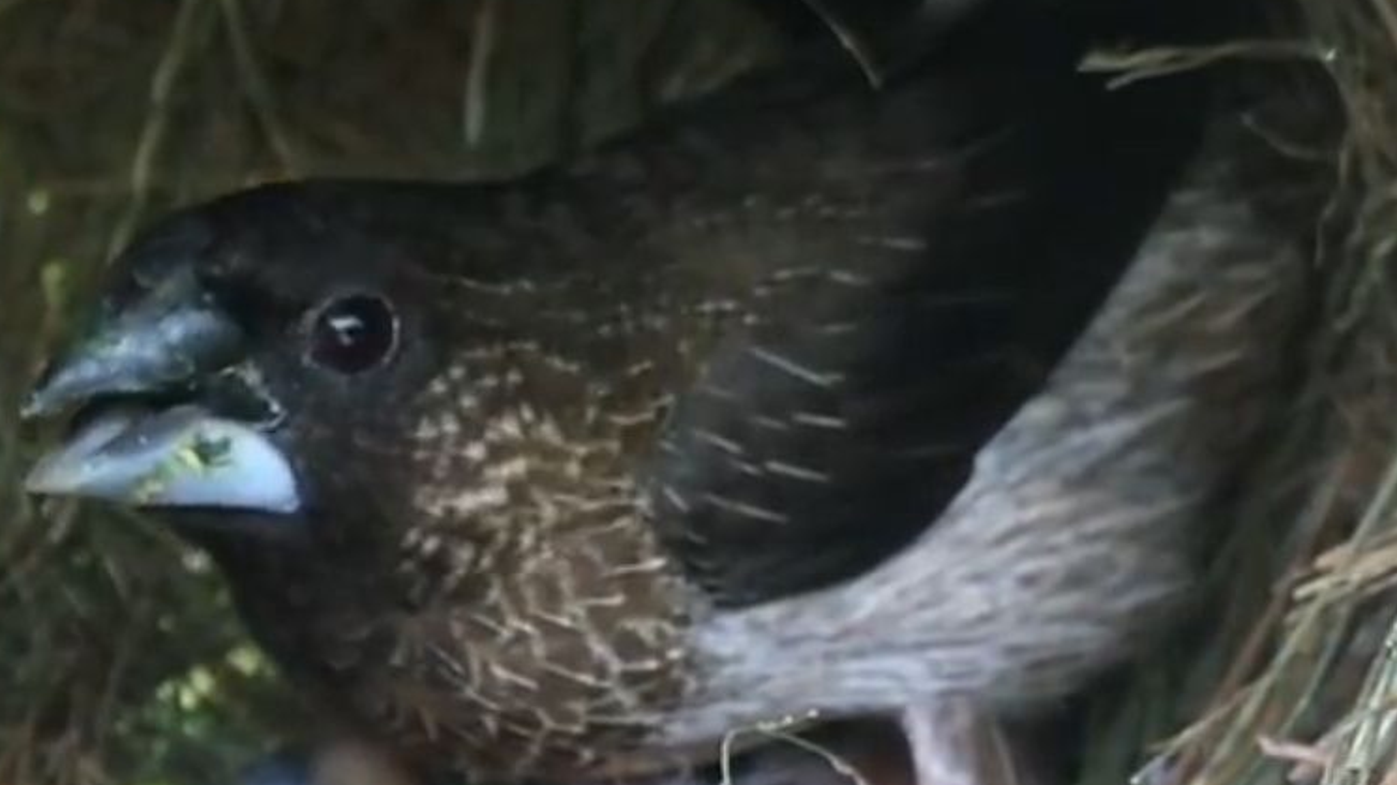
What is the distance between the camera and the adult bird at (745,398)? It's 28.5 centimeters away.
